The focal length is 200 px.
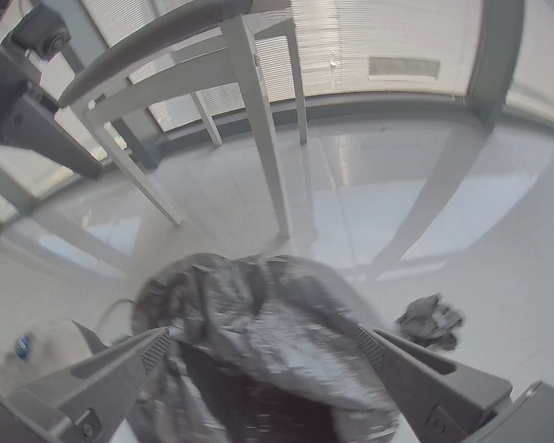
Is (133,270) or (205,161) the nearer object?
(133,270)

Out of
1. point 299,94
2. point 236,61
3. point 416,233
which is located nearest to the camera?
point 236,61

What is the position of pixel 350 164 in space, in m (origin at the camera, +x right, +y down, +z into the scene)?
(0.220, -0.171, 0.575)

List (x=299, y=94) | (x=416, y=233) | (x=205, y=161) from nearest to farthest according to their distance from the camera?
(x=416, y=233)
(x=299, y=94)
(x=205, y=161)

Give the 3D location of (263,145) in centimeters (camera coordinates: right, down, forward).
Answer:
(-1.7, -10.6, 26.9)

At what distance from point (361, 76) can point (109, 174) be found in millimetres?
1244

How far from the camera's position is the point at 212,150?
2.379ft

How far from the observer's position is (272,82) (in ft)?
2.20

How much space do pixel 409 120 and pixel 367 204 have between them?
483 millimetres

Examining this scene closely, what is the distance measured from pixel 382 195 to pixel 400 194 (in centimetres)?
5.3

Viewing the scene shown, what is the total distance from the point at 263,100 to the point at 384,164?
1.587ft

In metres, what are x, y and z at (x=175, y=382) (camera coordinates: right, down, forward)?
(-0.091, 0.148, 0.135)

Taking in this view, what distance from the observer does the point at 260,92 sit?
202 millimetres

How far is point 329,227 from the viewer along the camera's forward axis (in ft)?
1.55

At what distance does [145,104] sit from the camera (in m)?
0.23

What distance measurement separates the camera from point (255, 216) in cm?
52.4

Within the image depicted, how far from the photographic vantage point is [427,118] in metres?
0.65

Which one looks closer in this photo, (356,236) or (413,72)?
(356,236)

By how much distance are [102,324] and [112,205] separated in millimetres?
494

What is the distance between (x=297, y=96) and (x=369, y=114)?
35.2 cm

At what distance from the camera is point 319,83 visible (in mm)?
685

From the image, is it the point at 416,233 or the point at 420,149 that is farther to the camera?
the point at 420,149

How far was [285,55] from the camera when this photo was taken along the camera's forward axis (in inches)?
23.46
